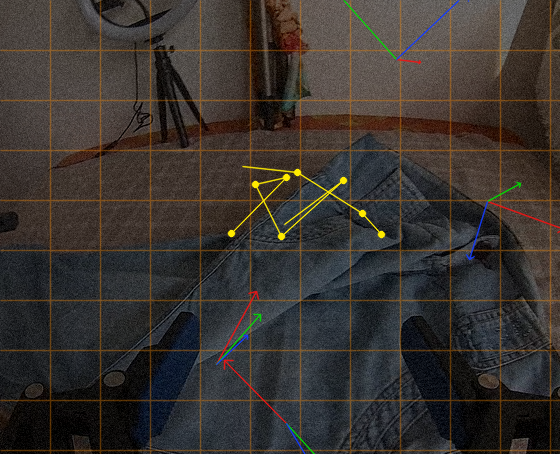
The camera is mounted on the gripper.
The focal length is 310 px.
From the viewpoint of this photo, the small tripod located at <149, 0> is 42 centimetres away.
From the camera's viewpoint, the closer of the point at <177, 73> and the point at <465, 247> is the point at <465, 247>.
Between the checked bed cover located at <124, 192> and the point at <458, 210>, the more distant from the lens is the checked bed cover located at <124, 192>.
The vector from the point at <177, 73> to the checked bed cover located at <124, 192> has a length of 26 centimetres.
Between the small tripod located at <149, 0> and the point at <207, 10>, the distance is 12 centimetres.
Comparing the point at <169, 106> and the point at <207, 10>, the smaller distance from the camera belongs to the point at <207, 10>.
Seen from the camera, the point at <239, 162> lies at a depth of 50 centimetres.
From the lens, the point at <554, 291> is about 25 centimetres away.
